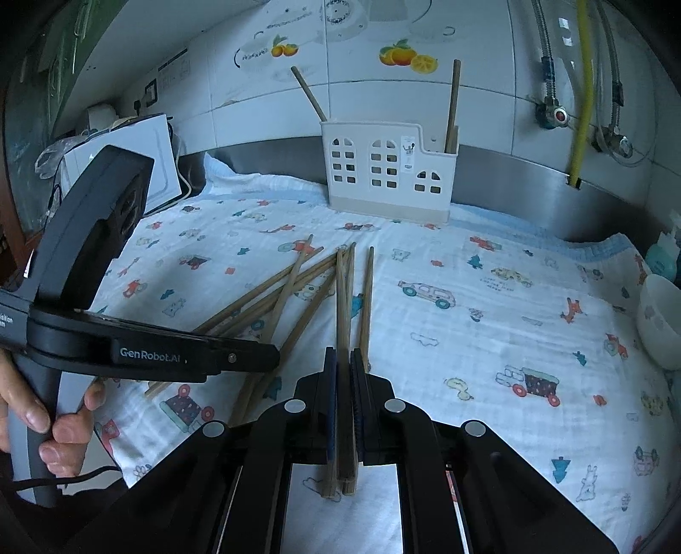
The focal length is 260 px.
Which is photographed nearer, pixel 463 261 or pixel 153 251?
pixel 463 261

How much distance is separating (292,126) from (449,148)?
33.4 cm

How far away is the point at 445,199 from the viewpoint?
325mm

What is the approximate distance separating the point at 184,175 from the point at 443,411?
0.82 m

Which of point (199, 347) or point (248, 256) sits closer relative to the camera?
point (199, 347)

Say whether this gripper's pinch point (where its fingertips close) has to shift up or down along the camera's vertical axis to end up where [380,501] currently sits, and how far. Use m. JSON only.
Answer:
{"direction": "down", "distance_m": 0.072}

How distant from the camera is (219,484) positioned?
5.2cm

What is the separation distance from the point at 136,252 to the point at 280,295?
32.1 centimetres

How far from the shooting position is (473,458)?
53 mm

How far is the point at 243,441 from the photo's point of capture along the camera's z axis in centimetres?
6.9

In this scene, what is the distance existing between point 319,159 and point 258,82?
0.793 ft

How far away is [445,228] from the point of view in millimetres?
341

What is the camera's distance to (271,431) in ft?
0.22

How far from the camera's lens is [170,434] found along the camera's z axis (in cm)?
12.7

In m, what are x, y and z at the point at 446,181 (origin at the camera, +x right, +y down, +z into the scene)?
(0.143, -0.144, 0.309)

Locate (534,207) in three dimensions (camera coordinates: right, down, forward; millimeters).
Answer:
(326, -137, 334)

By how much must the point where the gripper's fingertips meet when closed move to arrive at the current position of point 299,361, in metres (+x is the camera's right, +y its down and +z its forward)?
(-0.029, 0.014, 0.050)

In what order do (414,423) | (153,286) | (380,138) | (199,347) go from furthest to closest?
1. (380,138)
2. (153,286)
3. (199,347)
4. (414,423)

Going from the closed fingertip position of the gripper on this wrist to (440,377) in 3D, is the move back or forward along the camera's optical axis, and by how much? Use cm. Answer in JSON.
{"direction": "forward", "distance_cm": 3.2}

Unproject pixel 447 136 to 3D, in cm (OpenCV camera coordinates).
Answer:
(13.1, -18.6, 26.0)

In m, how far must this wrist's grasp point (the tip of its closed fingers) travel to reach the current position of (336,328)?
0.06

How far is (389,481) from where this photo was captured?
0.11 metres

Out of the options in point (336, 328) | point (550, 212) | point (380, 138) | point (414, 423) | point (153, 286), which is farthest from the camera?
point (550, 212)

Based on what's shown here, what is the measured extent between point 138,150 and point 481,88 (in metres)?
0.72

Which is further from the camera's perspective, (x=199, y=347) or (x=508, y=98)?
(x=508, y=98)

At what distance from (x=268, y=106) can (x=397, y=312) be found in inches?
19.87

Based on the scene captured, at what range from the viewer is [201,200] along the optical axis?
1.743 feet
